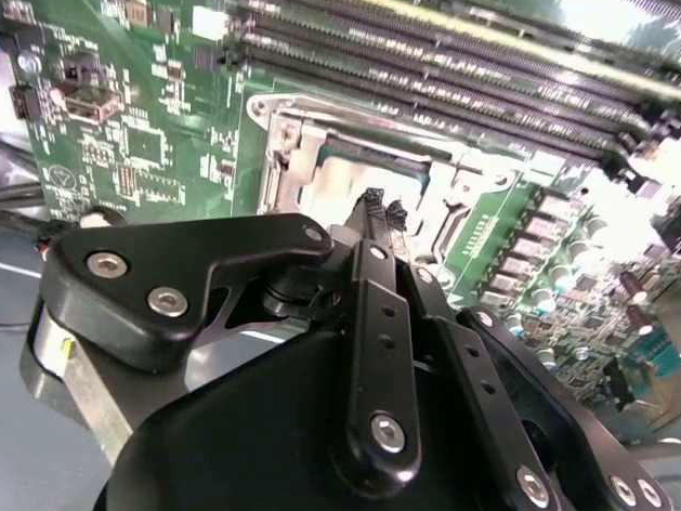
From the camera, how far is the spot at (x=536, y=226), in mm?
166

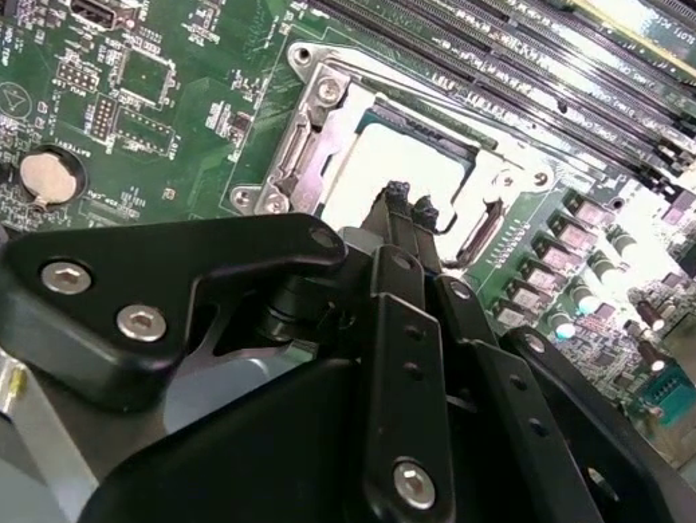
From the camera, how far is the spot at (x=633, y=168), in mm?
185

